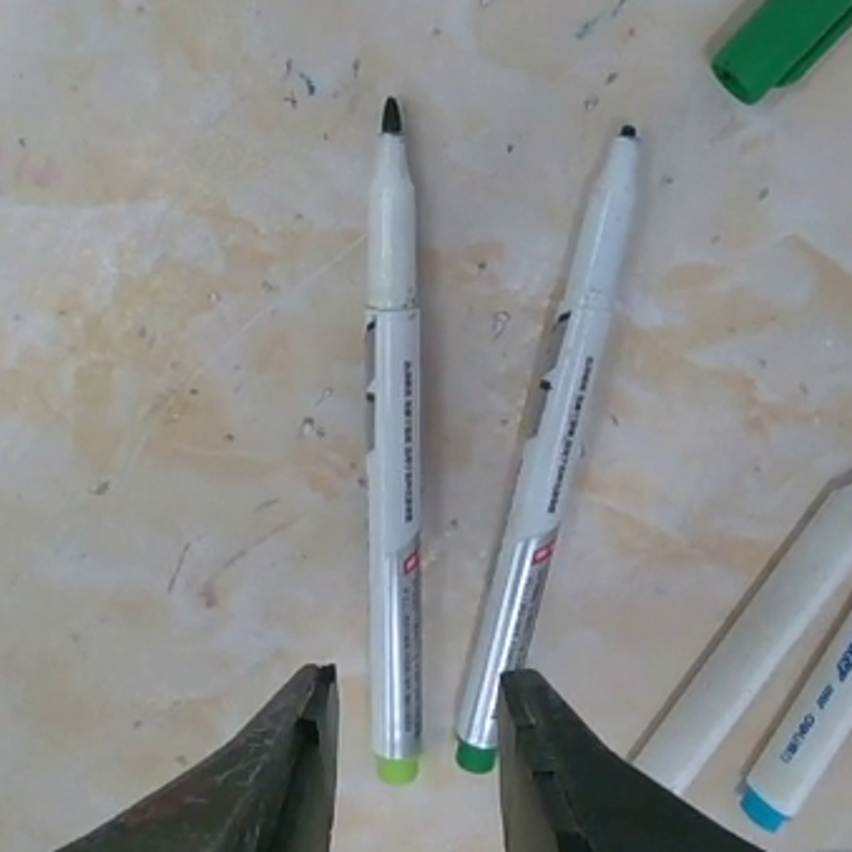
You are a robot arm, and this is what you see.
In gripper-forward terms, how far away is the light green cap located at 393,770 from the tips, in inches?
0.7
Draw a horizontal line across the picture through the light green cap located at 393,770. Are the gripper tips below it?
no
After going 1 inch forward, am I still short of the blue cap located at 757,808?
no
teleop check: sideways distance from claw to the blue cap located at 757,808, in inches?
right by 2.9
